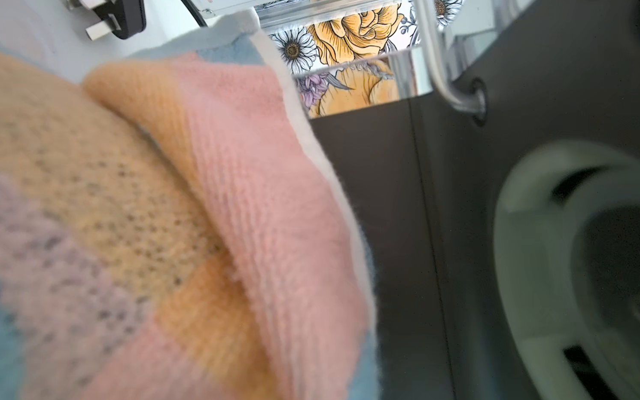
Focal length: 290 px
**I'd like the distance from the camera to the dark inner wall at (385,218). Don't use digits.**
Five inches

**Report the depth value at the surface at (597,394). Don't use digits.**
Three inches

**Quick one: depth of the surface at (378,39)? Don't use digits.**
Twenty-eight inches

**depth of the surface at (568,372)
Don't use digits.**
Three inches

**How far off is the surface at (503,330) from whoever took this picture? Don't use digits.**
Four inches

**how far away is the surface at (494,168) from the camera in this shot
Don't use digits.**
Three inches

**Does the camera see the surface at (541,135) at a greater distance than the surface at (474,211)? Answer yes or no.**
No

